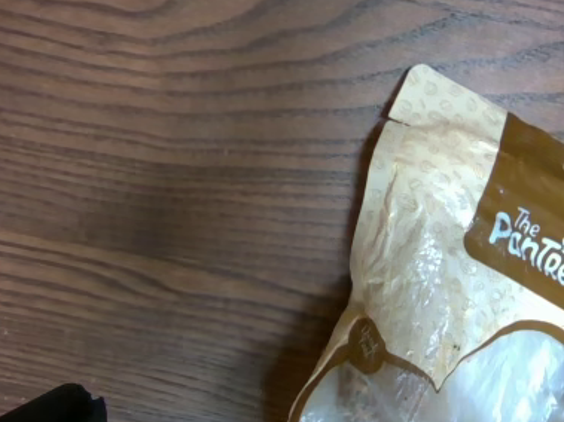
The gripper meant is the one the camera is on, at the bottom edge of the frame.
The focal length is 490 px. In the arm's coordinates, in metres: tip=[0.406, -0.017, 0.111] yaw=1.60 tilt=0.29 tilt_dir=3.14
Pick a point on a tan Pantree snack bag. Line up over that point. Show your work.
Tan Pantree snack bag: pixel (515, 237)
Spot straight below the gripper: (323, 276)
Offset right in the image ≈ 0.073 m
Offset up in the image ≈ 0.023 m
Image right, in the arm's axes = (cos(yaw), sin(yaw)) = (cos(1.60), sin(1.60)) = (-0.029, 1.000)
Image up, in the arm's axes = (-sin(yaw), cos(yaw)) = (-1.000, -0.029)
Move = offset right · image right + offset up · image up = 0.073 · (-0.029, 1.000) + 0.023 · (-1.000, -0.029) = (-0.025, 0.072) m
Goal = tip + move = (0.406, -0.017) + (-0.025, 0.072) = (0.381, 0.055) m
Length of the move = √((-0.025)² + 0.072²) = 0.076 m
Already lined up (within 0.02 m)? 0.076 ≥ 0.02, so no
